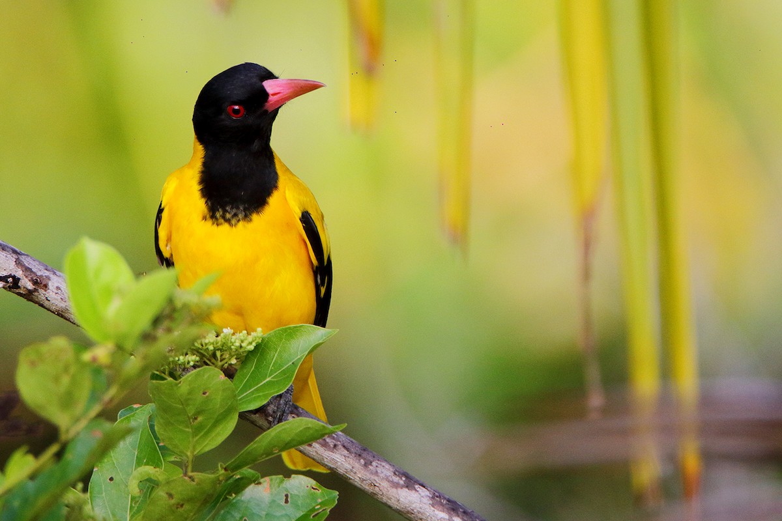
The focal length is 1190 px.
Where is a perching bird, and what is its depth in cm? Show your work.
Location: (249, 219)
Endpoints: (217, 75), (302, 466)
Apparent span = √((302 - 217)² + (466 - 75)²) = 400 px
Actual span ≈ 17.5 cm
Distance from the camera = focal length · actual span / apparent span = 1190 · 17.5 / 400 = 52.1 cm
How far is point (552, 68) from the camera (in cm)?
67.4
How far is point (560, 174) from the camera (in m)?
0.688
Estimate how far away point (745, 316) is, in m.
0.672
